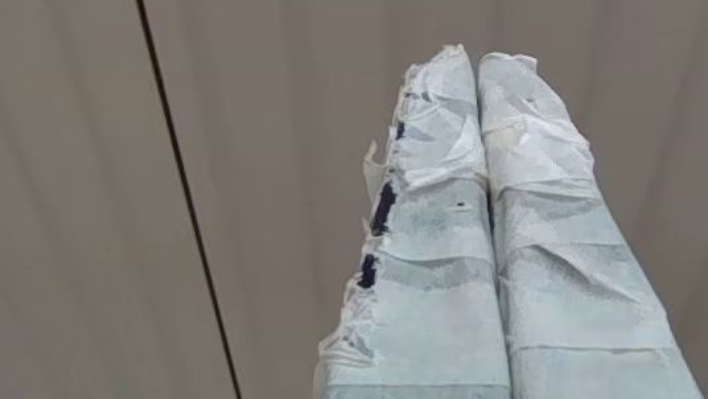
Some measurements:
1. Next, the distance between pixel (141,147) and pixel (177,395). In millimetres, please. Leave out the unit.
246
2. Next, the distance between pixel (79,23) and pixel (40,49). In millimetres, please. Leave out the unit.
27
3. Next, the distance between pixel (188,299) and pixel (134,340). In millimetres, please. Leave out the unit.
64
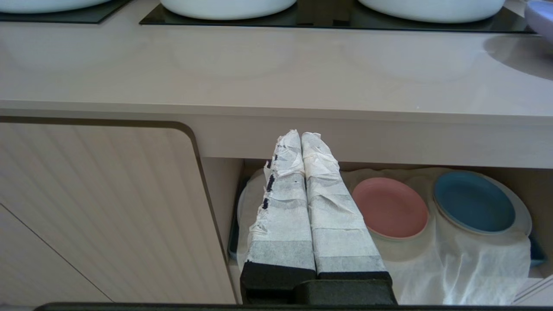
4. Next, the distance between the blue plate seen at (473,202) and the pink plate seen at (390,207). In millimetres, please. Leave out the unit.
227
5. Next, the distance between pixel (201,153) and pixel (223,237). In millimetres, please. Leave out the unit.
272
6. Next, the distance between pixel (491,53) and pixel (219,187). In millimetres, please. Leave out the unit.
551
